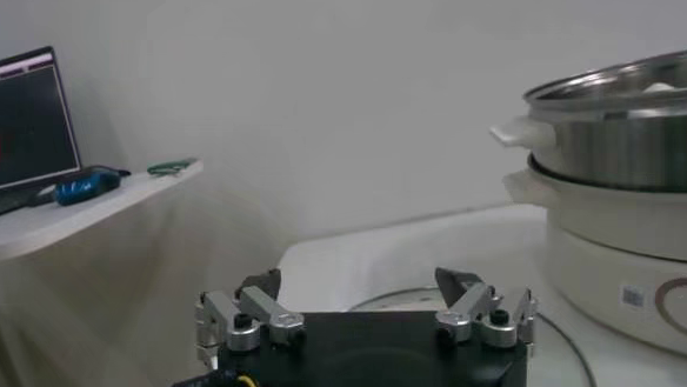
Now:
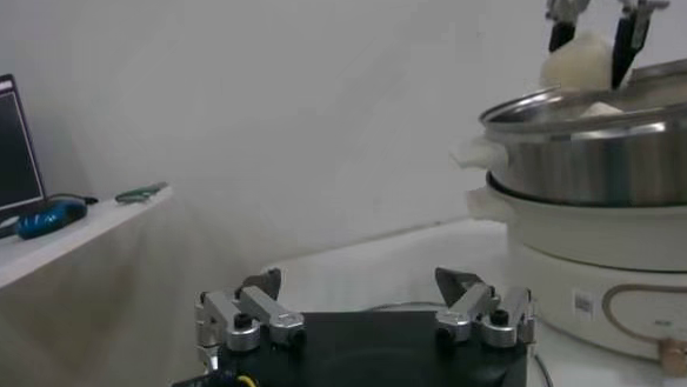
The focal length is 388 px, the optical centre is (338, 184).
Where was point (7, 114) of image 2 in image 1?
[47, 86]
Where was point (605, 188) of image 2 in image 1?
[663, 171]
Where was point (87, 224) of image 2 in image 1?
[120, 193]
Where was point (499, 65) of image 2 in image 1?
[544, 42]
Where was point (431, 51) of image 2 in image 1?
[471, 26]
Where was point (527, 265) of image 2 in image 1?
[569, 253]
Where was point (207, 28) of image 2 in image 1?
[240, 1]
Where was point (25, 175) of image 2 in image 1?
[62, 146]
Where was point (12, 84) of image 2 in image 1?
[52, 56]
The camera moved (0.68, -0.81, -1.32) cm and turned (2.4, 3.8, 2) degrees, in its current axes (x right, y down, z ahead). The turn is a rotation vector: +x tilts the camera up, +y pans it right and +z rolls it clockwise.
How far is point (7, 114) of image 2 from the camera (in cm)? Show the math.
Same point in image 1: (47, 86)
Lens distortion: small
Corrected for the turn = (47, 86) rotated by (-2.4, -3.8, -2) degrees = (4, 109)
Disparity in y = 109 - 114 = -5 px, too small to triangulate
Depth: about 67.4 cm
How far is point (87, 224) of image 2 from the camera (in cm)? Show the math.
Same point in image 1: (120, 193)
Lens distortion: small
Corrected for the turn = (120, 193) rotated by (-2.4, -3.8, -2) degrees = (85, 218)
Disparity in y = 218 - 224 = -6 px, too small to triangulate
Depth: about 48.3 cm
